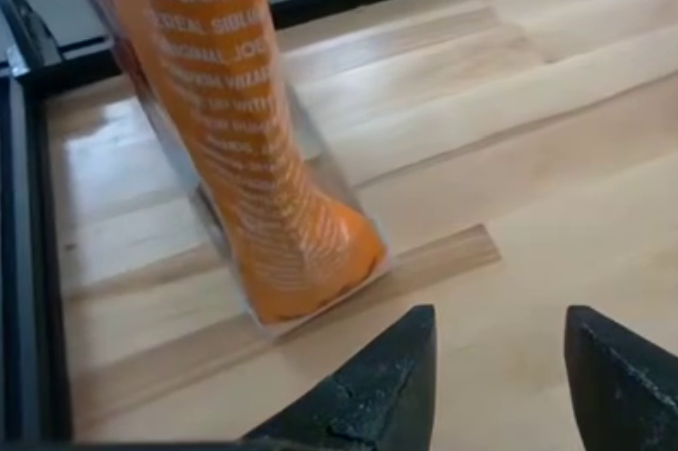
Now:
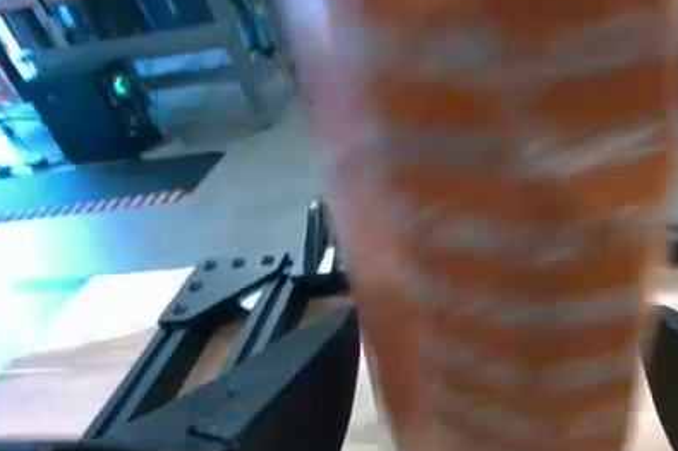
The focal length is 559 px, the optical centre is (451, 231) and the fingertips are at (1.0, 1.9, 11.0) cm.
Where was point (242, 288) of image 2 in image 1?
out of view
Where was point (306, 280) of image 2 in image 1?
[34, 79]
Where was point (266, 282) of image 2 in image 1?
out of view
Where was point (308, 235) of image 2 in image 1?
[12, 28]
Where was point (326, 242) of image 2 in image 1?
[33, 34]
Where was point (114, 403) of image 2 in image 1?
out of view
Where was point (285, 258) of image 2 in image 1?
out of view
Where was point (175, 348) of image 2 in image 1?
out of view
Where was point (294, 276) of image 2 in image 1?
[18, 77]
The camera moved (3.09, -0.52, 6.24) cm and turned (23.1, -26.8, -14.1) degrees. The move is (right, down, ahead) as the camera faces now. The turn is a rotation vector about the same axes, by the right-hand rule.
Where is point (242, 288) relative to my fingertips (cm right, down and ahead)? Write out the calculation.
In image 1: out of view, so can't triangulate
Depth by eye ~ 33.4 cm
Right of the camera = (x - centre x) * depth / focal length = (242 - 451) * 33.4 / 559 = -12.5 cm
Down from the camera = (y - centre y) * depth / focal length = (288 - 231) * 33.4 / 559 = 3.4 cm
Offset = (right, down, depth) - fingertips = (-12.5, 3.4, 33.4) - (1.0, 1.9, 11.0) = (-13.5, 1.5, 22.4) cm
Is that point where the fingertips would close? no
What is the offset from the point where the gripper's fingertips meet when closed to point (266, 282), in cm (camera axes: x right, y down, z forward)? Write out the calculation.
In image 1: out of view, so can't triangulate
Depth by eye ~ 33.9 cm
Right of the camera = (x - centre x) * depth / focal length = (266 - 451) * 33.9 / 559 = -11.2 cm
Down from the camera = (y - centre y) * depth / focal length = (282 - 231) * 33.9 / 559 = 3.1 cm
Offset = (right, down, depth) - fingertips = (-11.2, 3.1, 33.9) - (1.0, 1.9, 11.0) = (-12.2, 1.2, 22.9) cm
Is that point where the fingertips would close? no
